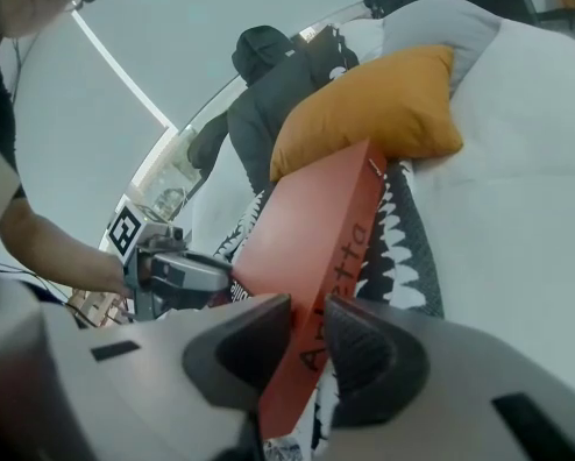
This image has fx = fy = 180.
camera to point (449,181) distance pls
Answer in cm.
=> 10.2 cm
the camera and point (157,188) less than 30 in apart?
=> no
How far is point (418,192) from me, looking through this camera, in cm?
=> 13.2 cm
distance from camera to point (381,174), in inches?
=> 6.0 in
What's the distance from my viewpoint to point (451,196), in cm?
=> 9.9 cm
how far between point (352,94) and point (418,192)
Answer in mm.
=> 125 mm
